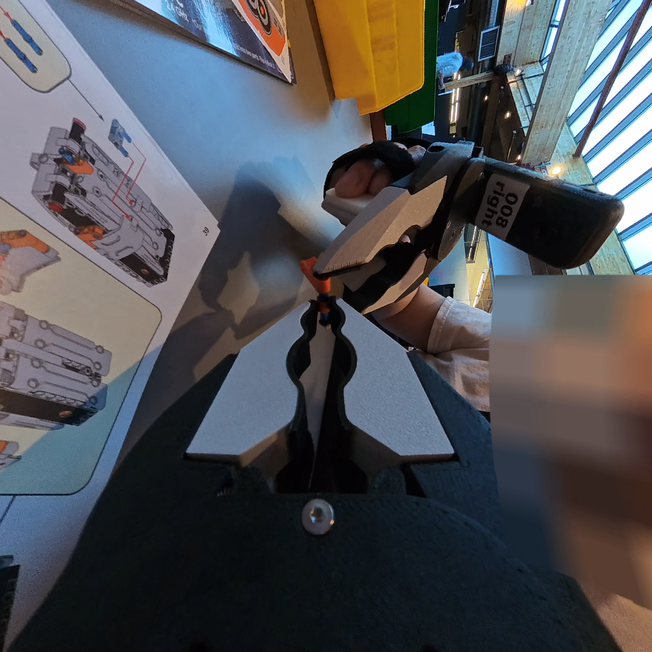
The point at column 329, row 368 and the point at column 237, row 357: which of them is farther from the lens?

point at column 329, row 368

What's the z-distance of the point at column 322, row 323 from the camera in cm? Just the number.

14.9

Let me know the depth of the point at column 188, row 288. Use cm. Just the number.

12.8

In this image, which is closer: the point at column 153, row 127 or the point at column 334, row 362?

point at column 153, row 127

